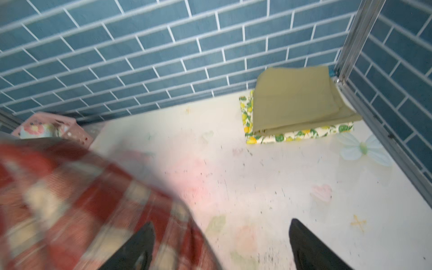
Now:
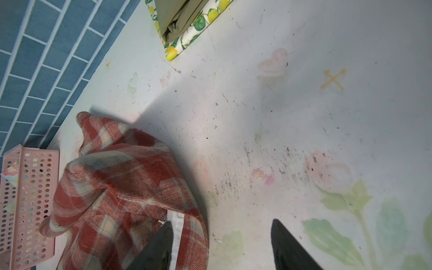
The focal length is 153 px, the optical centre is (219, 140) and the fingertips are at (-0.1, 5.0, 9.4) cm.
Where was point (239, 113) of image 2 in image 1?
[291, 208]
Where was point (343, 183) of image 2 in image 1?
out of view
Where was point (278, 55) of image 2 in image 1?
[325, 188]
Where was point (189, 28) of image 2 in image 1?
[271, 136]
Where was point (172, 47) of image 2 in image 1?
[254, 138]
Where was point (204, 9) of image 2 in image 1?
[285, 134]
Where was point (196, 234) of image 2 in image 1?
out of view
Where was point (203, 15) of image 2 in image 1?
[283, 136]
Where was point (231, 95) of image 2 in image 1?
[288, 193]
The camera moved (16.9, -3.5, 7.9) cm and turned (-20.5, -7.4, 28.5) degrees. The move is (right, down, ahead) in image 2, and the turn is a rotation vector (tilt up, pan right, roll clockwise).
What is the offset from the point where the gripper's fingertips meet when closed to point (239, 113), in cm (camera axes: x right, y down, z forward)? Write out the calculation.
Match in image 1: (291, 208)
Lens distortion: small
Without the rotation = (291, 208) rotated by (20.5, 7.4, -28.5) degrees = (324, 107)
Parallax in x = 324 − 239 = 85 px
Pixels from centre = 324 − 219 = 105 px
Depth = (focal length × move right − pixels from centre × move ahead) ÷ parallax = (153 × 16.9 − 105 × 7.9) ÷ 85 = (2585.7 − 829.5) ÷ 85 = 1756.2 ÷ 85 = 20.7 cm
Right of the camera ≈ 2.7 cm
Down from the camera ≈ -3.5 cm
From the fingertips = (right, down, depth) − fingertips = (2.7, -3.5, 20.7) − (-0.1, 5.0, 9.4) = (2.8, -8.5, 11.3) cm
Would closing now pinch that exact spot? no
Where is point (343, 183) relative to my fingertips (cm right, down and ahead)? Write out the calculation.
Match in image 1: out of view, so can't triangulate
Estimated depth ≈ 14.9 cm
Right of the camera ≈ 12.1 cm
Down from the camera ≈ 3.9 cm
From the fingertips = (right, down, depth) − fingertips = (12.1, 3.9, 14.9) − (-0.1, 5.0, 9.4) = (12.2, -1.1, 5.5) cm
Would closing now pinch that exact spot? no
